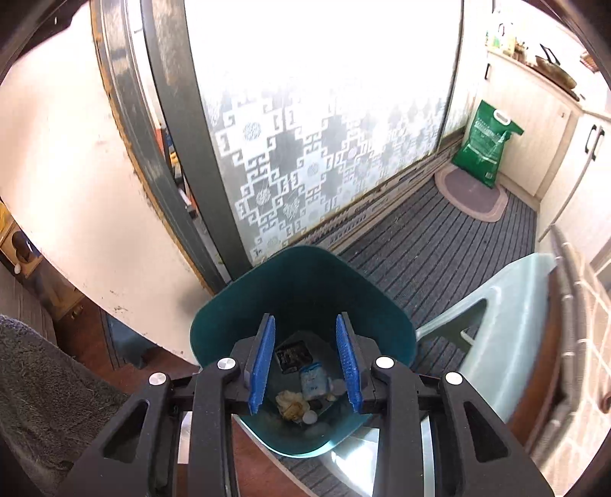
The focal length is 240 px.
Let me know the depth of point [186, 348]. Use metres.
Approximately 0.391 metres
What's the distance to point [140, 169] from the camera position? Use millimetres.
Approximately 175 millimetres
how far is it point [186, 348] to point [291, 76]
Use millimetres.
Approximately 497 millimetres
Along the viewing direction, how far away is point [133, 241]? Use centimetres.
Approximately 20.8 centimetres
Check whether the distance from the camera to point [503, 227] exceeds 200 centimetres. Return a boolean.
False
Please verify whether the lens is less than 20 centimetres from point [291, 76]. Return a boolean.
False
